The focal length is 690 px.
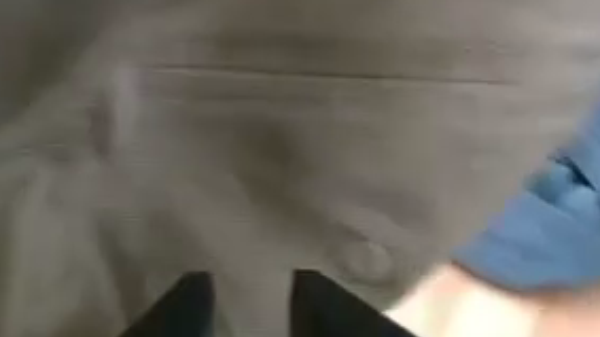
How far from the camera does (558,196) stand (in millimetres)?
558

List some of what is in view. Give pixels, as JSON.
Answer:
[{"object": "tan cloth", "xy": [18, 77]}]

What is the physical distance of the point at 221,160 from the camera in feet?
0.395

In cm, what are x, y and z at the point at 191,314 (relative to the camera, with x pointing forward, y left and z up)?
(8.5, 1.4, -1.8)

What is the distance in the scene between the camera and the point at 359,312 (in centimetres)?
9.1

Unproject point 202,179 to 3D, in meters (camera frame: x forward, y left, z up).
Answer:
(0.119, 0.017, -0.002)

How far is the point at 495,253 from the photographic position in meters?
0.511

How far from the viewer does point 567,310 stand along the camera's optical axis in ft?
1.681

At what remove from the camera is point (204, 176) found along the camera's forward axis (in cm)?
11.9

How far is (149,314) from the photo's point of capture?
85 millimetres

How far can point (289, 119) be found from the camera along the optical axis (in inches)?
4.78
